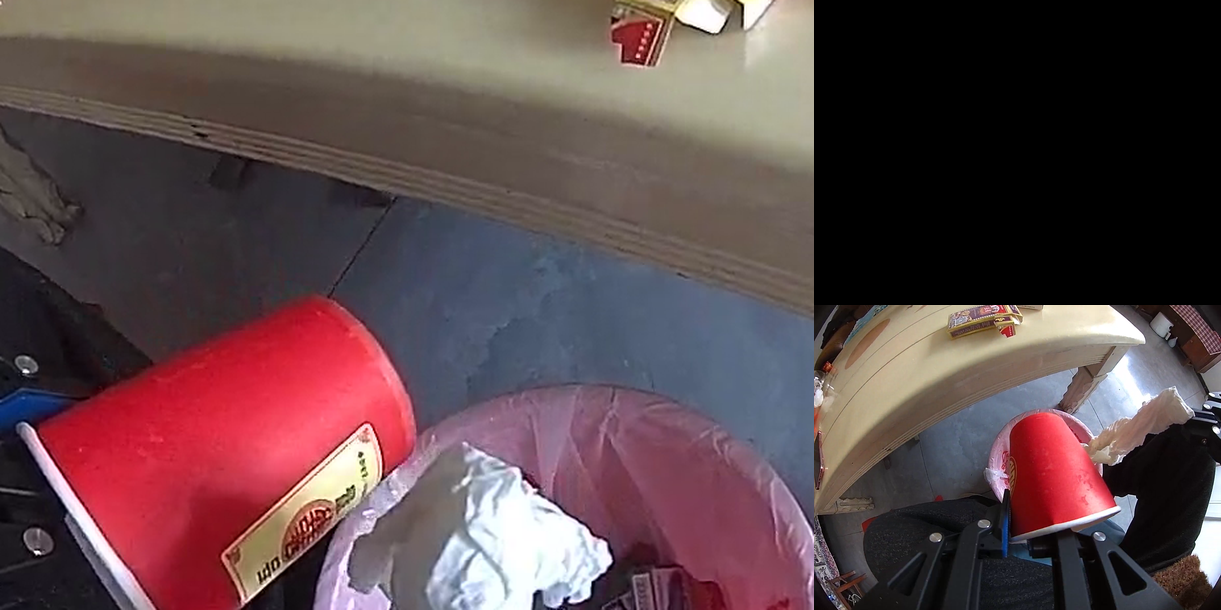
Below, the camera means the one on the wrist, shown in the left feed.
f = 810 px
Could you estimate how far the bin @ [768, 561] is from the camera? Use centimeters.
38.5 centimeters

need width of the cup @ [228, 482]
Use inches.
2.2 inches

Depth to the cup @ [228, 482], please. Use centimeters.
16.7 centimeters

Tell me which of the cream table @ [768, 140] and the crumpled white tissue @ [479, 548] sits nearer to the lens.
The crumpled white tissue

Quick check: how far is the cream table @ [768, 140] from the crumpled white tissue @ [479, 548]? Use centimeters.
17.2 centimeters

